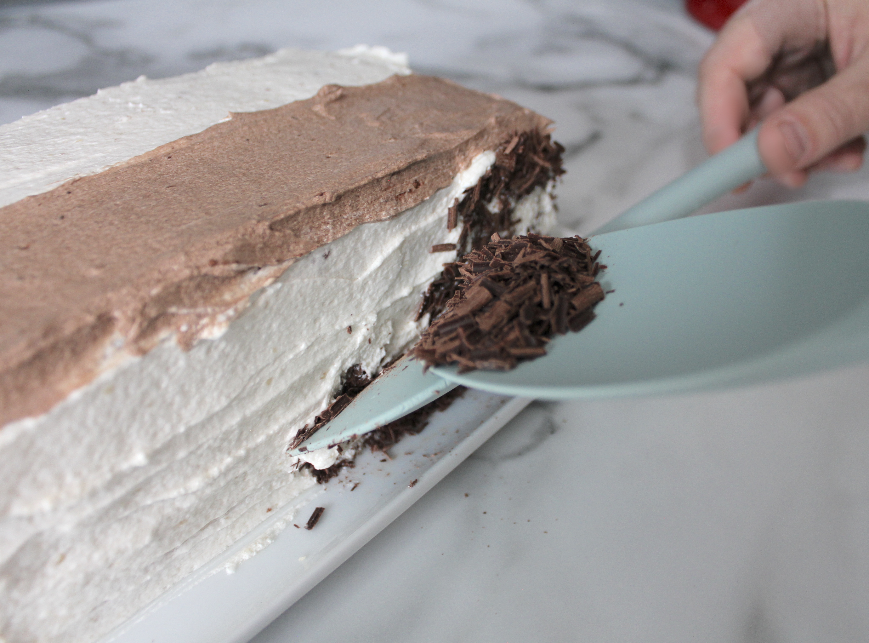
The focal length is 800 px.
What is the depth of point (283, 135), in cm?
27.0
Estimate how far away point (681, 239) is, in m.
0.247
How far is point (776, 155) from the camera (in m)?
0.275
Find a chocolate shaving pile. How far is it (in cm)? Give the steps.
Pixel: (514, 302)
Endpoints: (418, 358), (599, 252)
Span in the image = sqrt((599 - 418)^2 + (358 - 252)^2) = 210 px
Real span ≈ 6.0 cm
Distance from the camera = focal length * real span / span in the image = 800 * 6.0 / 210 = 22.9 cm
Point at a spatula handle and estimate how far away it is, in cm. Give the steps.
Pixel: (696, 186)
Endpoints: (593, 233), (759, 153)
Span in the image = sqrt((759 - 593)^2 + (233 - 153)^2) = 184 px
Real span ≈ 6.5 cm
Distance from the camera = focal length * real span / span in the image = 800 * 6.5 / 184 = 28.3 cm
